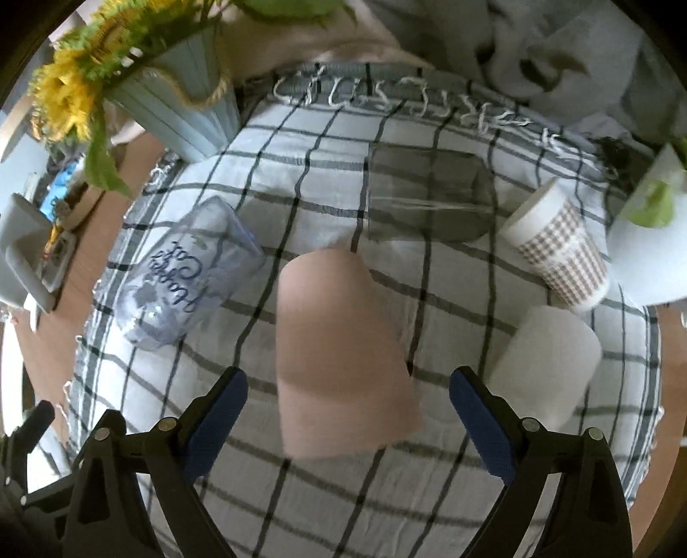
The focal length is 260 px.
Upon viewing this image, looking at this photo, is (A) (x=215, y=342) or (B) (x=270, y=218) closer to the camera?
(A) (x=215, y=342)

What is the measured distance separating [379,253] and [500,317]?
0.353ft

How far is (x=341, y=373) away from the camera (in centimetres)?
11.4

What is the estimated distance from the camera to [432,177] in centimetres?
16.2

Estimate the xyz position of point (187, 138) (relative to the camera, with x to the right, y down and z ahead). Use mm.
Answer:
(-182, -178, 222)

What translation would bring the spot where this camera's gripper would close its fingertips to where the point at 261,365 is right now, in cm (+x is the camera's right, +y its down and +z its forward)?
(-6.3, 1.5, 5.2)

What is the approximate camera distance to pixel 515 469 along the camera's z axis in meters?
0.050

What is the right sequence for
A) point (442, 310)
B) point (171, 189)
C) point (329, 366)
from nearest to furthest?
point (329, 366)
point (442, 310)
point (171, 189)

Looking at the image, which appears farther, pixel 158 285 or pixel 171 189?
pixel 171 189

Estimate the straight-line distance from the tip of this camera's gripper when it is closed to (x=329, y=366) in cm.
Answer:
1.6

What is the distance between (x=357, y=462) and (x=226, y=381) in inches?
4.53

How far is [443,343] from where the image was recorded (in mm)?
176

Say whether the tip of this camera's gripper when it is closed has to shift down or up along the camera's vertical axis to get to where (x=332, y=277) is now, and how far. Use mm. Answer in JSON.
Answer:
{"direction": "up", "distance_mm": 46}

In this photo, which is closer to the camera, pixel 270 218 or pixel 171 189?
pixel 270 218

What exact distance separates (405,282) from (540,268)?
4.27 inches

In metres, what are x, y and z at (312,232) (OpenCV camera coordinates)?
(-0.029, -0.051, 0.212)

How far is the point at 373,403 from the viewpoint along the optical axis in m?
0.107

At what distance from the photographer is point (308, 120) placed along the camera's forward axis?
10.40 inches

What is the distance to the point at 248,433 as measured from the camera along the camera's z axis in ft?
0.546

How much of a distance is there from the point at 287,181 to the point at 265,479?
258 mm

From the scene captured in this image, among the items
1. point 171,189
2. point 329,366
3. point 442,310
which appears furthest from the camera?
point 171,189

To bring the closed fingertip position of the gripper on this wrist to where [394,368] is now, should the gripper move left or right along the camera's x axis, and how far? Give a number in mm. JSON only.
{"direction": "right", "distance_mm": 21}

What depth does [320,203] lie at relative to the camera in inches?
8.72

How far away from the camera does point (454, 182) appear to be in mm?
161

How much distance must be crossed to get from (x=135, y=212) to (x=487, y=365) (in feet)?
1.373

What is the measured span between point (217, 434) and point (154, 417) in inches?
6.67

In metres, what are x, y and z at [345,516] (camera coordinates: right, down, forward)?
(-0.002, 0.159, 0.141)
